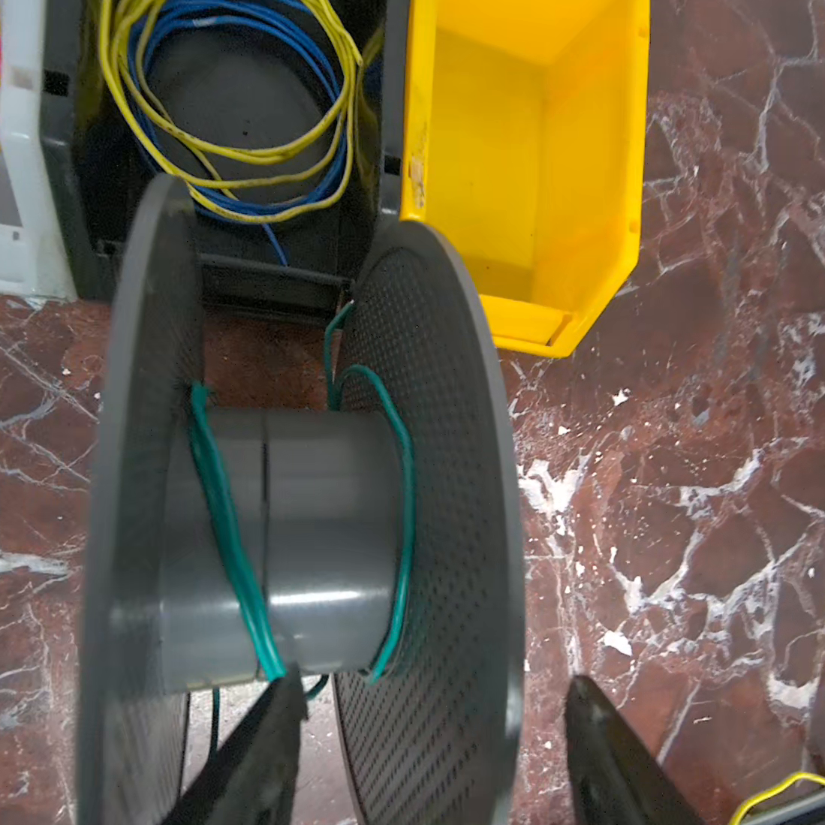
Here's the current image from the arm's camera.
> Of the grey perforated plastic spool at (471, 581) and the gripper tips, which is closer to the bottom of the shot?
the gripper tips
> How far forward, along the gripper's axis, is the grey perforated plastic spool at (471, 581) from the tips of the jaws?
about 0.7 in
